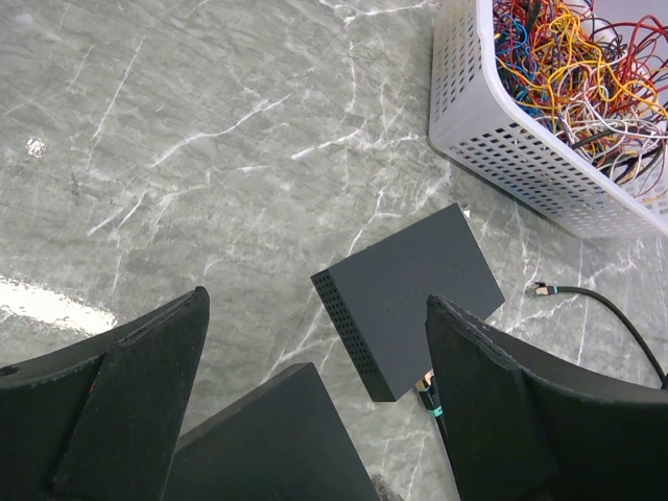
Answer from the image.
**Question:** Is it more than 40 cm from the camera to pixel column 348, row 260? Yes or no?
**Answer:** no

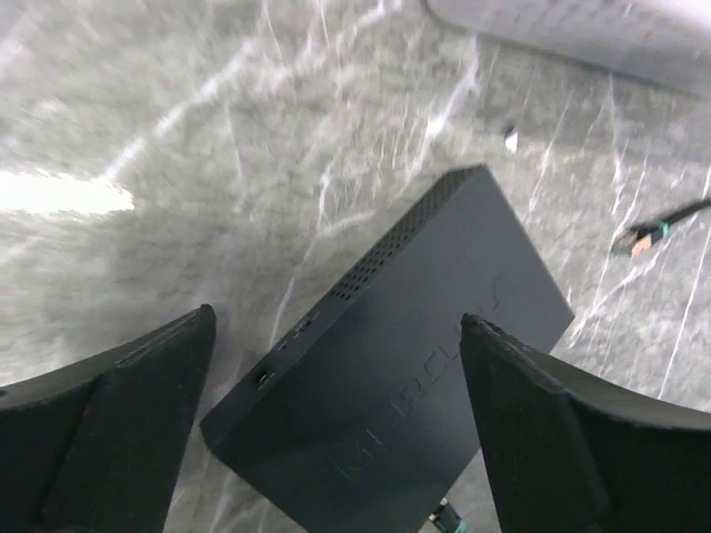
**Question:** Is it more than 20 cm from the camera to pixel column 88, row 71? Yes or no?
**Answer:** no

